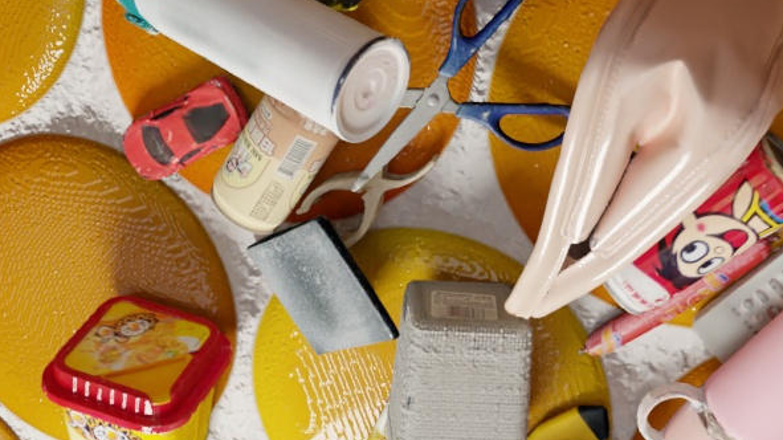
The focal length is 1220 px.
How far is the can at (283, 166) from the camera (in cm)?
82.3
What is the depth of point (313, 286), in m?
0.832
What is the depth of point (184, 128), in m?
0.848
